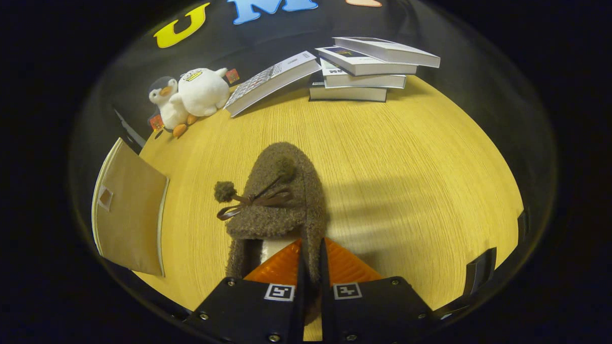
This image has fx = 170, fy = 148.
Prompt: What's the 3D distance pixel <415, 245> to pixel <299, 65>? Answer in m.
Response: Best guess: 0.401m.

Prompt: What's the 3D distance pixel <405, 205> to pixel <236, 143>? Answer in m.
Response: Best guess: 0.312m.

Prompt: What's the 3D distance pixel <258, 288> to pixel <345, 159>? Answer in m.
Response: Best guess: 0.212m.

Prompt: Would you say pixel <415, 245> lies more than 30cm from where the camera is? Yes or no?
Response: no

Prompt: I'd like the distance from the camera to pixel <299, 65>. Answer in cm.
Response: 27.1cm from the camera.

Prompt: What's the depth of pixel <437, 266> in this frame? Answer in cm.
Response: Estimated at 12.1cm.

